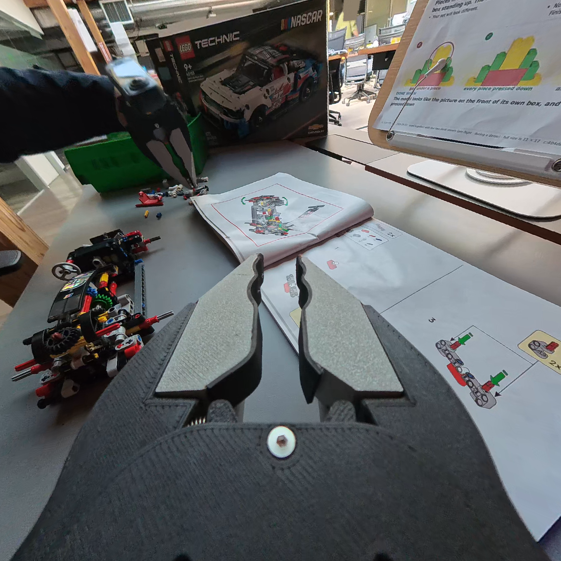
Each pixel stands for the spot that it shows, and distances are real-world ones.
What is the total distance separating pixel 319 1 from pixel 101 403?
2.586 ft

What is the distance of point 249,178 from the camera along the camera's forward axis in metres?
0.511

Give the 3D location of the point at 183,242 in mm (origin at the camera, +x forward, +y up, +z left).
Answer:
(356, 58, 147)

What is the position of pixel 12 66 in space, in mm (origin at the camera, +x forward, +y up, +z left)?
(3988, 3632, 4548)

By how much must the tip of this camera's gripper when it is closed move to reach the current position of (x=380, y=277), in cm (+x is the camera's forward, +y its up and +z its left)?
(8.5, -1.1, -10.1)

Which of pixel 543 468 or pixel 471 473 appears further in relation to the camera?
pixel 543 468

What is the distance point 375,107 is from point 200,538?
0.493 metres

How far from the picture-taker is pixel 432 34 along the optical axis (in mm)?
306

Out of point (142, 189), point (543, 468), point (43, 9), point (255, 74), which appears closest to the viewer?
point (543, 468)

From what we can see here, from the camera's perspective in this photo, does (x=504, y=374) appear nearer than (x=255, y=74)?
Yes

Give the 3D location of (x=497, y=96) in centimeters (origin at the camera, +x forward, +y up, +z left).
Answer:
(25.4, 19.8, -23.4)

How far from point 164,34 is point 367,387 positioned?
2.901ft

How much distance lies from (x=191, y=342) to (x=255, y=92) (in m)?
0.778

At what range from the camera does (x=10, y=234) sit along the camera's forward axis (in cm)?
80.5

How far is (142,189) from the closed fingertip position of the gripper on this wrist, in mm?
537

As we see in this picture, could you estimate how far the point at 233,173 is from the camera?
557 mm

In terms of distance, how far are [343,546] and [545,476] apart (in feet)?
0.531

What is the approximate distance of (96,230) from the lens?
0.432 metres

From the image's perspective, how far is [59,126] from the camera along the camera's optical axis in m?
0.371

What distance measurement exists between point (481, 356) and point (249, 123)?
2.550ft

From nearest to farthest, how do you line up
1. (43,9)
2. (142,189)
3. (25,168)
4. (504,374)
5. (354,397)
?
1. (354,397)
2. (504,374)
3. (142,189)
4. (25,168)
5. (43,9)

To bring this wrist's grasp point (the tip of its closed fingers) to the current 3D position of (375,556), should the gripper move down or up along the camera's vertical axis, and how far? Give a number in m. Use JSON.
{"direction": "down", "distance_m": 0.057}

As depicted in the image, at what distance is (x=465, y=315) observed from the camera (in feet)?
0.635

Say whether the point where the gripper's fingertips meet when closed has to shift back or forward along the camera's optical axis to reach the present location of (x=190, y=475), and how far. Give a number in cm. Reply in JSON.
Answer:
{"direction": "back", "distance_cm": 10.8}

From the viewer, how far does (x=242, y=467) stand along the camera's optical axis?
0.046m

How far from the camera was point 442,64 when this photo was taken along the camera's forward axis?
29.5cm

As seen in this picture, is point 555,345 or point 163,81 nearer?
point 555,345
